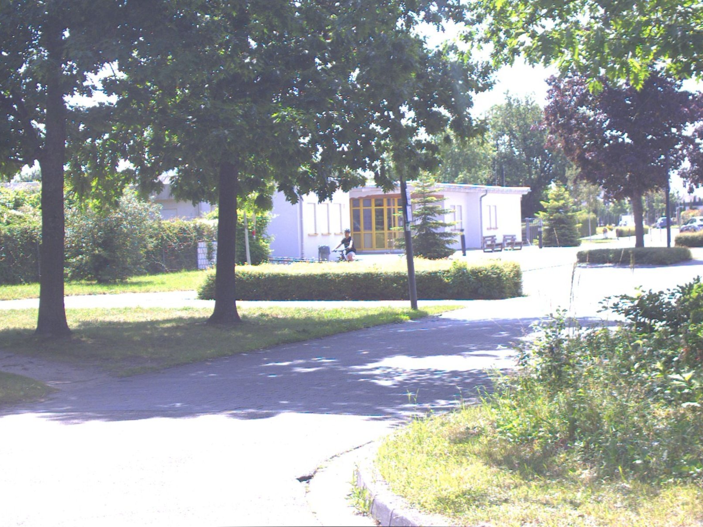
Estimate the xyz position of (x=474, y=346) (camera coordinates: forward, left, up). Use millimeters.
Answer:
(20843, -1700, -1138)

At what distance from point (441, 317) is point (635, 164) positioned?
26.3 meters

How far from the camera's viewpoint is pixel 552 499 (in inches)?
328

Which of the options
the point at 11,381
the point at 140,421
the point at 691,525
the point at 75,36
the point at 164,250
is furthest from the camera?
the point at 164,250

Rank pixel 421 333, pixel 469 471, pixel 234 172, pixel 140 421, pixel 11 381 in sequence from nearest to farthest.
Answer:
pixel 469 471, pixel 140 421, pixel 11 381, pixel 421 333, pixel 234 172

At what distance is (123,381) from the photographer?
58.6ft

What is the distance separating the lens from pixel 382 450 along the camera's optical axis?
35.5ft

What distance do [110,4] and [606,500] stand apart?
12.5 meters

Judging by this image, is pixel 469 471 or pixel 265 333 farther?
pixel 265 333

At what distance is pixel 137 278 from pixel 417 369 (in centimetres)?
2555

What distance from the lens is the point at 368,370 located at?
17.8 meters

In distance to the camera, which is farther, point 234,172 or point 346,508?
point 234,172

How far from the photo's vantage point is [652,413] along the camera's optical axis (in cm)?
973

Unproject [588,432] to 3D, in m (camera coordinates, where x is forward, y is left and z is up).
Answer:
(10.05, -1.58, -1.12)

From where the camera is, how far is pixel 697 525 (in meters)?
7.56

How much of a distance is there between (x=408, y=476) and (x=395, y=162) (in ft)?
62.7

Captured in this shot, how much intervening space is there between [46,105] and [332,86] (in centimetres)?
438

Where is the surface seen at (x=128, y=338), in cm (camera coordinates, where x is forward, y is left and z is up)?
(2272, 336, -113)

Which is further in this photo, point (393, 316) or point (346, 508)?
point (393, 316)

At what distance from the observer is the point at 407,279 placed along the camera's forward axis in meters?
33.4

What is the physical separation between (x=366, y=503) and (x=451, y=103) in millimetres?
17262

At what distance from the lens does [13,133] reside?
21266 millimetres

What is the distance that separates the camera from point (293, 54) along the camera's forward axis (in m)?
24.3
